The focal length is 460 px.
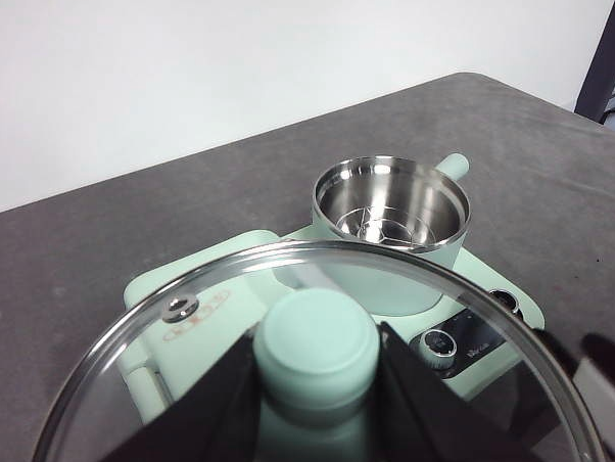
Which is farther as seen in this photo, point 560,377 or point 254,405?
point 560,377

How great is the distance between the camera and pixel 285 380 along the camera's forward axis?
10.3 cm

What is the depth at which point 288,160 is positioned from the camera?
0.78 meters

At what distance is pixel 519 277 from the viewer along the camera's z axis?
1.899 ft

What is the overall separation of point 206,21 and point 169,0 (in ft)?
0.20

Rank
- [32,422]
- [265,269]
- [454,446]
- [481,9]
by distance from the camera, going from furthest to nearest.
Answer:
[481,9], [32,422], [265,269], [454,446]

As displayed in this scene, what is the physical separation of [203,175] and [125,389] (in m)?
0.61

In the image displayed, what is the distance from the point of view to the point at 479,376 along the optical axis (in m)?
0.39

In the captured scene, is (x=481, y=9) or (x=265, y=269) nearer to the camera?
(x=265, y=269)

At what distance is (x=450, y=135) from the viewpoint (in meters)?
0.85

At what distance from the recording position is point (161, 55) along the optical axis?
0.67 m

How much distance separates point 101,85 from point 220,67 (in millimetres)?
179

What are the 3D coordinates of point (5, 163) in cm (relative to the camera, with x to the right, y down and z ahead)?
(-40.2, -9.1, 63.0)

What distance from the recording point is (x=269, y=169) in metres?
0.76

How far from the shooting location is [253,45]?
2.444ft

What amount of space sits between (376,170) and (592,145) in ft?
1.78

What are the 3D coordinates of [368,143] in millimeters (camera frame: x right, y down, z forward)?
(108, -156, 825)

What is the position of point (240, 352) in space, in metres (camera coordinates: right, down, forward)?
(-0.015, 0.027, 0.104)

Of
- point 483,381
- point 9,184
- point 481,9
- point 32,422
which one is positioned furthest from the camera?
point 481,9

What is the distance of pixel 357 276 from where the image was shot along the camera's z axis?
0.20 m

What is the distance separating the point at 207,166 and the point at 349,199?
1.085 feet

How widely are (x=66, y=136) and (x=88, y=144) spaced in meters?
0.03

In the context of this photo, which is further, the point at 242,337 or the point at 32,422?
the point at 32,422
